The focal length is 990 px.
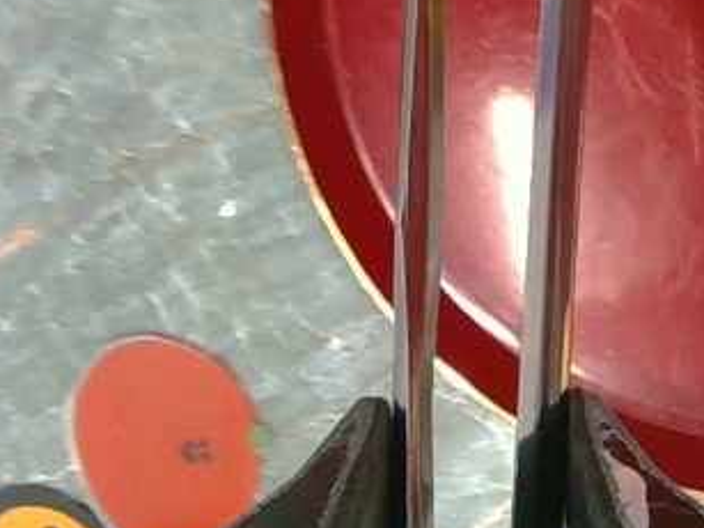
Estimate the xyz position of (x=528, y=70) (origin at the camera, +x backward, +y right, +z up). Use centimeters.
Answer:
(-30.0, 5.4, 5.9)

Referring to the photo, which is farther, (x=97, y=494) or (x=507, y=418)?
(x=97, y=494)

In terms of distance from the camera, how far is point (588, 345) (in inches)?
12.11

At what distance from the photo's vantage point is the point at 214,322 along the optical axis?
0.36 m

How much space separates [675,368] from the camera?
0.30m

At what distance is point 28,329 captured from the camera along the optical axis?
15.53 inches

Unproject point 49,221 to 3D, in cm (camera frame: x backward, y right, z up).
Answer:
(-38.1, -10.9, 1.5)

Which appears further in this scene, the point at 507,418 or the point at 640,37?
the point at 507,418

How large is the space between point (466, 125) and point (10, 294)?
19.2 centimetres

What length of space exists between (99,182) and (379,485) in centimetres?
28.2

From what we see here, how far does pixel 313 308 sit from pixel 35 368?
0.12 m

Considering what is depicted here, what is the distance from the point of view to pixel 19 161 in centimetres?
38.2

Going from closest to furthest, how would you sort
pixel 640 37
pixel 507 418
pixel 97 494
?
pixel 640 37 → pixel 507 418 → pixel 97 494

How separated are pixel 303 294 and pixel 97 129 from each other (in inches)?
3.72

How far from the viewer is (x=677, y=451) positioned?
0.29 m

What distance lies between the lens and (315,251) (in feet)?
1.12

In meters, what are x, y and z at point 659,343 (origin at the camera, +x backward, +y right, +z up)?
(-0.299, 0.096, -0.025)

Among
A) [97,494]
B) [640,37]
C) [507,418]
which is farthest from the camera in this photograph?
[97,494]

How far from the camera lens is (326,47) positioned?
320 millimetres

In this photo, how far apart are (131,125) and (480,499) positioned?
0.18 m

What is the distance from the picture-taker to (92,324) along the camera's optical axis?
15.07 inches

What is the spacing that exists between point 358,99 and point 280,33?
33mm
